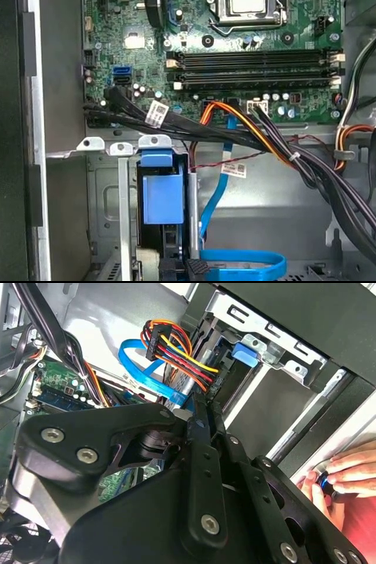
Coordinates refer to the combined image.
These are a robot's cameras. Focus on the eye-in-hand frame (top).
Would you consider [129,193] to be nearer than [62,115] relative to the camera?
Yes

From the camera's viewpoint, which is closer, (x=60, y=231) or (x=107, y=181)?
(x=60, y=231)

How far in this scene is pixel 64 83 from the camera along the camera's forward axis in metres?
0.244

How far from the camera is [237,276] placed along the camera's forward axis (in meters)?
0.163

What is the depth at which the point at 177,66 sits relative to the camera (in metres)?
0.295

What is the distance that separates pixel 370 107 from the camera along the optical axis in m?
0.323

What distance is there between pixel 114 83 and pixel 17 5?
15.5 centimetres

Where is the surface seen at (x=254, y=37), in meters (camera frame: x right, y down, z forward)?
(0.062, -0.097, 0.306)

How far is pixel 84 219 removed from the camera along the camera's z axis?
0.960ft

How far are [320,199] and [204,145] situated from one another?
13.2 centimetres

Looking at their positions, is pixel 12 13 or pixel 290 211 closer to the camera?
pixel 12 13

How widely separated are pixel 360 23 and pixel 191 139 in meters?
0.208

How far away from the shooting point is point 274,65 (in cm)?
30.3

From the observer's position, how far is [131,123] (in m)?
0.251

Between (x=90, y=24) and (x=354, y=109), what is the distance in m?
0.261

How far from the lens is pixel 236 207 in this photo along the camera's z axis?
1.074 ft

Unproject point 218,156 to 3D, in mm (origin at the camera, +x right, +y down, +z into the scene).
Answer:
(29, 16, 315)
